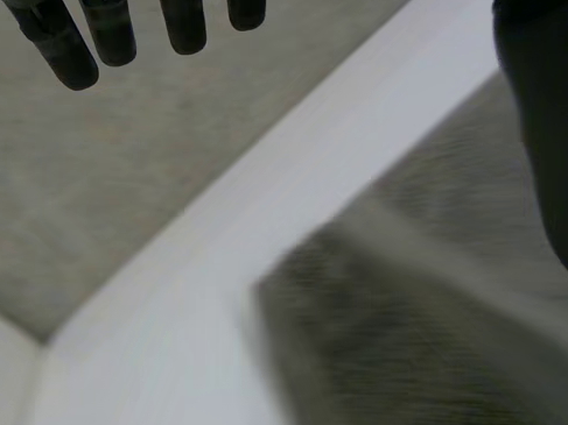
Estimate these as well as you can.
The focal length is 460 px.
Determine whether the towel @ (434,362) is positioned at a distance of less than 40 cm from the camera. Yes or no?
yes

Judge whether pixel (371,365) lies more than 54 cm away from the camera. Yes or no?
no

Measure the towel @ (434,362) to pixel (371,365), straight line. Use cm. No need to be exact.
3 cm

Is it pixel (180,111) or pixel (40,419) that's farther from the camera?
pixel (180,111)

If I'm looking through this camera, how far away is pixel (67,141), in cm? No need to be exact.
55 cm

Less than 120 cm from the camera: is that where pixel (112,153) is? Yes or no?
yes

